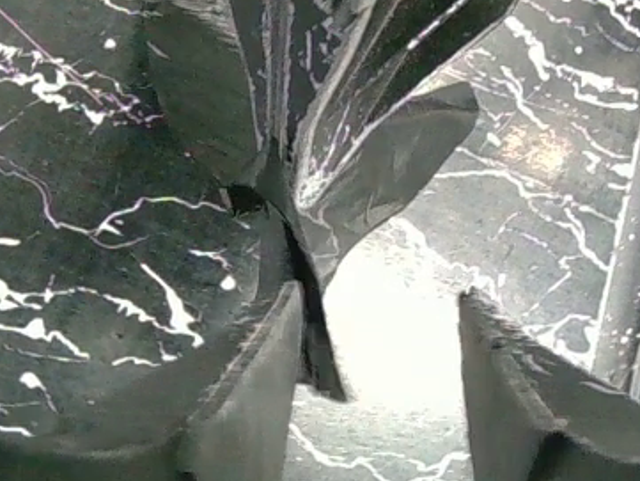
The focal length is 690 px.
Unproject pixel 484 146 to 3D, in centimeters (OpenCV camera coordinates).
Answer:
(9.1, -5.2, 37.2)

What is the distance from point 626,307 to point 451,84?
0.536 feet

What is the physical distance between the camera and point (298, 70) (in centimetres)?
14.0

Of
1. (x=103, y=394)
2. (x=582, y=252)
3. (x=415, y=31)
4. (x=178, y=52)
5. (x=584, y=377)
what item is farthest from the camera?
(x=582, y=252)

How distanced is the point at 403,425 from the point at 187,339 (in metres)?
0.111

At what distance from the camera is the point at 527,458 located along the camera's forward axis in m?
0.071

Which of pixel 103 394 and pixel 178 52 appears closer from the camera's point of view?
pixel 103 394

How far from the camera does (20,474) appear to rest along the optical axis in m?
0.044

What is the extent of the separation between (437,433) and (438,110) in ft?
0.533

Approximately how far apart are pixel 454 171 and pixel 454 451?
0.471ft

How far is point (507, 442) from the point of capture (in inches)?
3.30

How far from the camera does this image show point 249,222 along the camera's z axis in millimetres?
334

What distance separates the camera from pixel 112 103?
1.078ft

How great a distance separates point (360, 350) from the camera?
1.106 feet

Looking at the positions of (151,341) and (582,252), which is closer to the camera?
(151,341)

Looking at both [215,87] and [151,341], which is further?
[215,87]

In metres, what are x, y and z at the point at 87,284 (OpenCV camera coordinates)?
(-0.101, 0.019, 0.313)

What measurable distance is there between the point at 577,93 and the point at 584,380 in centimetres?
34.1

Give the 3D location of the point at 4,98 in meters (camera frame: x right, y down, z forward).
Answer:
(-0.140, -0.063, 0.318)

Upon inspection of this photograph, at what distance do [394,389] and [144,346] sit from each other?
11.8 centimetres

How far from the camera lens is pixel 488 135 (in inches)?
14.72

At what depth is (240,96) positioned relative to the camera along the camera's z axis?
33.7 centimetres

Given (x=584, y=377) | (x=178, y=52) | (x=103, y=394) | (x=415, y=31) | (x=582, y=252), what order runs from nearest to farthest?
(x=584, y=377)
(x=415, y=31)
(x=103, y=394)
(x=178, y=52)
(x=582, y=252)
